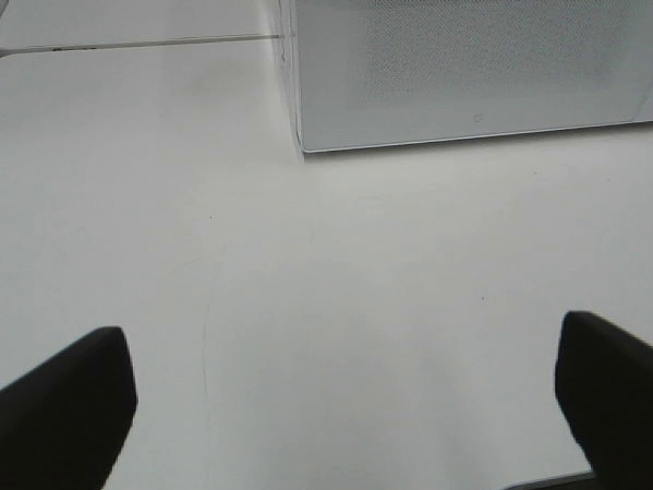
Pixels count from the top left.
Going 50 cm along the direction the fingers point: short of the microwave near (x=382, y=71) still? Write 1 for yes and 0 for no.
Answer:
0
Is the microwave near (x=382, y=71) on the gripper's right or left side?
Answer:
right
